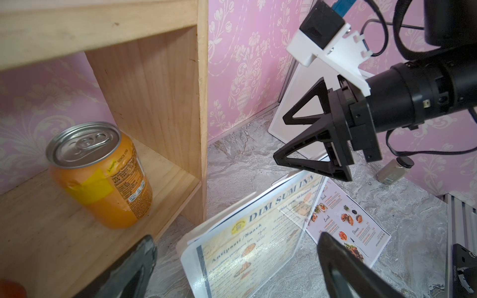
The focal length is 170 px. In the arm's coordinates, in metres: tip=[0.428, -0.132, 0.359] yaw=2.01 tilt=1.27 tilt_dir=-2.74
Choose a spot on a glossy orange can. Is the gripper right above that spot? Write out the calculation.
Glossy orange can: at (92, 154)
Where the gripper would land: (220, 288)
Error right in the picture ~ -0.121 m
Error up in the picture ~ 0.064 m
Picture right, in the arm's axes = (cos(yaw), sin(yaw)) = (cos(2.01), sin(2.01)) = (-0.425, 0.905)
Picture up, in the arm's axes = (-sin(yaw), cos(yaw)) = (-0.905, -0.425)
Move = error right * picture right + error up * picture up = -0.121 * (-0.425, 0.905) + 0.064 * (-0.905, -0.425) = (-0.006, -0.137) m
New position = tip + move = (0.428, -0.132) + (-0.006, -0.137) = (0.422, -0.269) m
Distance to move = sqrt((-0.006)**2 + (-0.137)**2) = 0.137 m
Lined up (within 0.02 m)? 0.137 >= 0.02, so no
